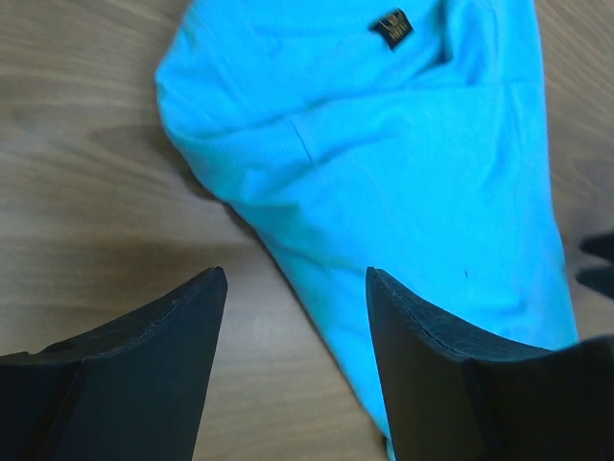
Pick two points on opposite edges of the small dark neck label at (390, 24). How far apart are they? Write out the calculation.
Real size: about 1.5 cm
Edges: (383, 17), (404, 38)
Size in the image = sqrt((404 - 383)^2 + (38 - 17)^2) = 30 px
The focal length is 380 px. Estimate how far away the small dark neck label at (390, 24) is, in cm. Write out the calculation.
Depth = focal length * real size / size in the image = 380 * 1.5 / 30 = 19.0 cm
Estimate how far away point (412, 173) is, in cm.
20.2
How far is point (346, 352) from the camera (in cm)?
20.5
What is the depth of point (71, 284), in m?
0.139
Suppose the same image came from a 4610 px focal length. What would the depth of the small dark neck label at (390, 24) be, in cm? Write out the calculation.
Depth = focal length * real size / size in the image = 4610 * 1.5 / 30 = 230.5 cm
